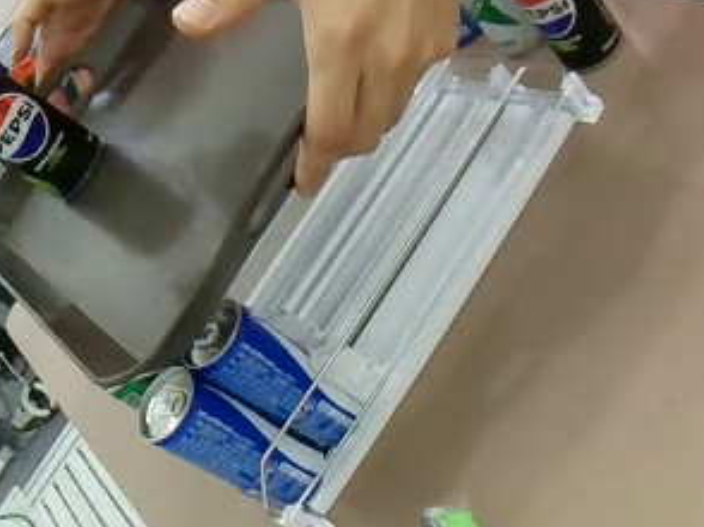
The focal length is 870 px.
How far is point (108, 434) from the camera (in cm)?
84.6
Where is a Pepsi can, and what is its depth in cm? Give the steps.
Location: (238, 355)
Edge pixels: (254, 408), (298, 349)
Span in pixels = √((298 - 254)² + (408 - 349)²) = 74 px
Actual span ≈ 4.8 cm
Depth = focal length × actual span / span in pixels = 870 × 4.8 / 74 = 56.4 cm
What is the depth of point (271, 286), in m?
0.76
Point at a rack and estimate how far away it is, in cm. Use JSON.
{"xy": [377, 271], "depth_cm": 67.4}
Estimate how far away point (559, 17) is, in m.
0.58
